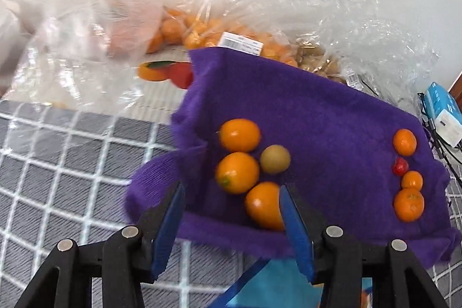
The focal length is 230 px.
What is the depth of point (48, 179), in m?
0.155
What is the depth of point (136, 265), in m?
0.062
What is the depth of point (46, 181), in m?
0.153
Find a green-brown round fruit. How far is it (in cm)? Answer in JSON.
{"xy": [275, 159], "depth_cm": 19.5}
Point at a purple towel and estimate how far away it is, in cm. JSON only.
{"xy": [329, 113], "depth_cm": 28.0}
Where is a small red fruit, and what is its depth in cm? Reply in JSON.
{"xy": [400, 166], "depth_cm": 23.1}
